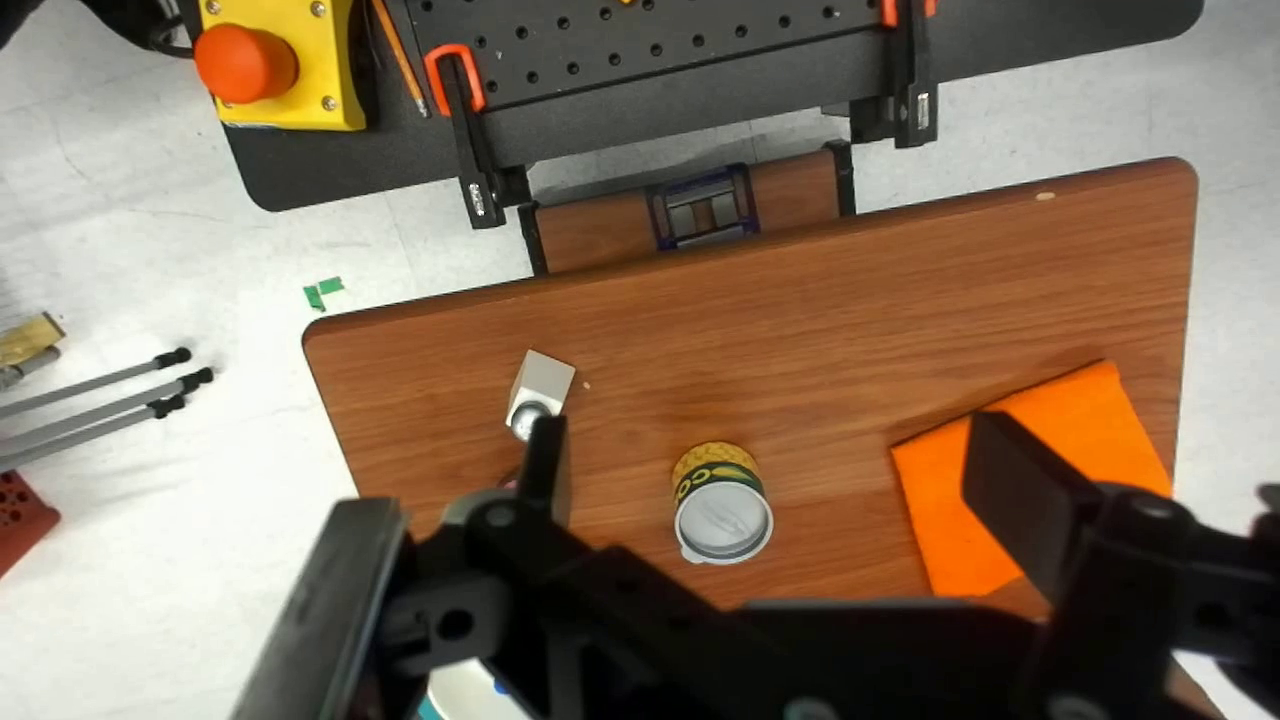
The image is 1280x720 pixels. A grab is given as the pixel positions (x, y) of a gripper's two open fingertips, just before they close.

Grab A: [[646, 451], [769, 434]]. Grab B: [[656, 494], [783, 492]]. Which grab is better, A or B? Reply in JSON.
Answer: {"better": "B", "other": "slips"}

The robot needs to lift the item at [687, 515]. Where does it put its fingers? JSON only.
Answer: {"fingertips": [[660, 504], [780, 491]]}

